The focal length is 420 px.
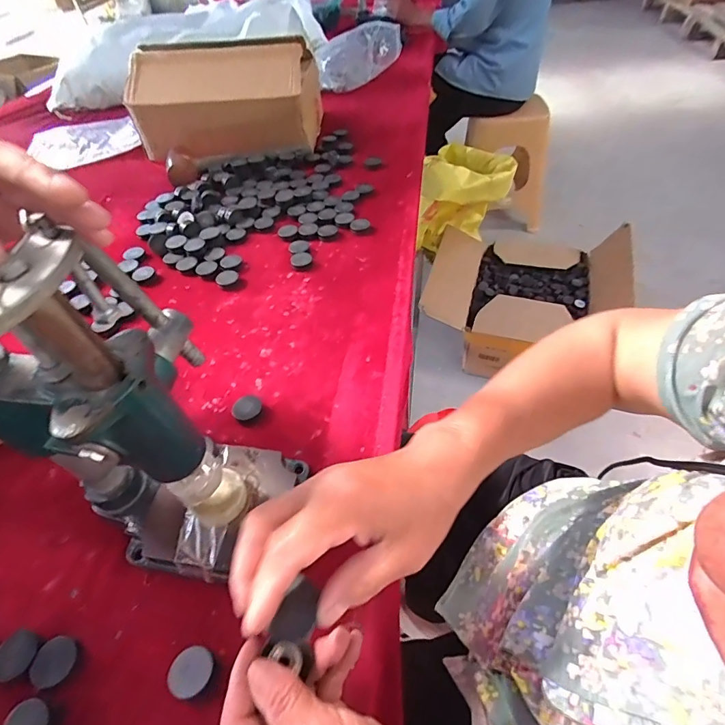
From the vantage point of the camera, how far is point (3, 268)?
0.592 ft

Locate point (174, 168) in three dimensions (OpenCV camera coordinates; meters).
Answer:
(-0.360, -0.371, 0.803)

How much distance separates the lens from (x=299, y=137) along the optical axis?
0.859 meters

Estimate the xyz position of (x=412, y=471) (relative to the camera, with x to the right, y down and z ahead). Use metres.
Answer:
(0.029, 0.062, 0.240)

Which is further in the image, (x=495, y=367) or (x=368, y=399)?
(x=495, y=367)

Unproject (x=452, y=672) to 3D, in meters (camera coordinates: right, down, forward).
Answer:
(0.089, 0.307, 0.415)

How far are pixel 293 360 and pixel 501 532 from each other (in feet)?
1.088

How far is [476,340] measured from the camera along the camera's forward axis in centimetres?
123.6

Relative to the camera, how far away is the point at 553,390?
30.4 centimetres

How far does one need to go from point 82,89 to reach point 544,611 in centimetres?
147.7

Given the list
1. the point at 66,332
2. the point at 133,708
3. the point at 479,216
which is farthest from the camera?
the point at 479,216

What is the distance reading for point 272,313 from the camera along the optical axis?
588 millimetres

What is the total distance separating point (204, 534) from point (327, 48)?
4.292ft

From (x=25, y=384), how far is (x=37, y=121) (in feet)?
3.907

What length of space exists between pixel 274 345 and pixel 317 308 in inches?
3.38

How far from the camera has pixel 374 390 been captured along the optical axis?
19.20 inches

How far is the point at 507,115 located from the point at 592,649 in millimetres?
1603

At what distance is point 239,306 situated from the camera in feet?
1.970

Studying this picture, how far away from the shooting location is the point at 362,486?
0.747 ft

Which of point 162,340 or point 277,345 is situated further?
point 277,345

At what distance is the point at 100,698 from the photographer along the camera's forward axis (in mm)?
318

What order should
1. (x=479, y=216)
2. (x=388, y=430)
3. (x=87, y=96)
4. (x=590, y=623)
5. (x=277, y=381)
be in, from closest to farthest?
(x=590, y=623) < (x=388, y=430) < (x=277, y=381) < (x=87, y=96) < (x=479, y=216)

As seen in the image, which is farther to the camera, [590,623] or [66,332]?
[590,623]
